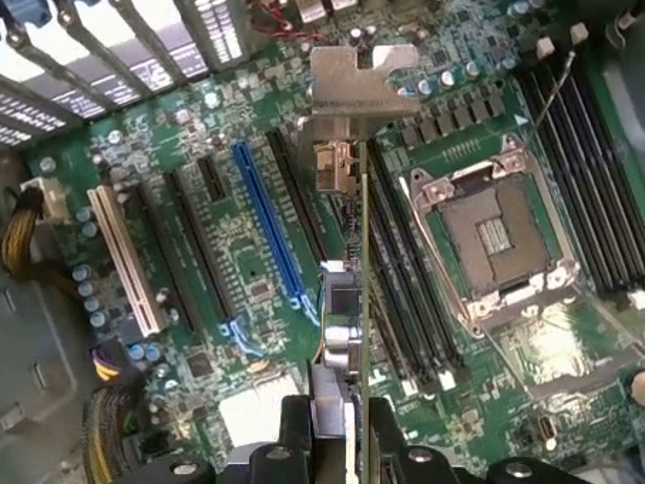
Is the motherboard at (x=195, y=321) or is the gpu at (x=342, y=321) the farther one from the camera? Answer: the motherboard
What's the depth to the CPU socket at (x=494, y=235)? Answer: about 32.1 centimetres
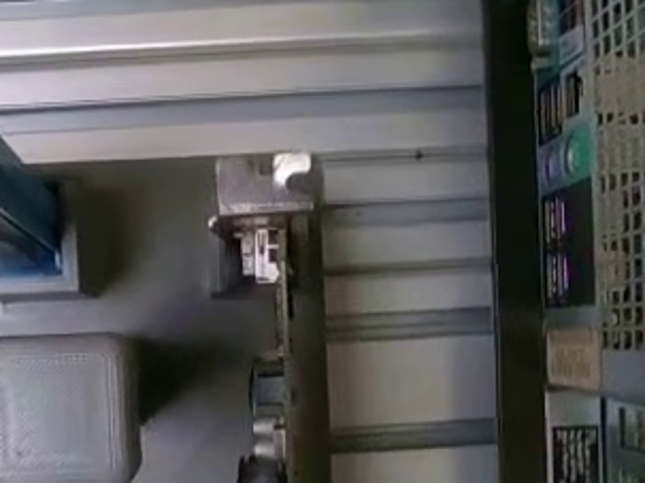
Is the surface at (x=558, y=260) or is the gpu at (x=290, y=435) the farther one from the camera? Answer: the surface at (x=558, y=260)
What's the depth to the surface at (x=241, y=354)? Answer: about 28.7 centimetres
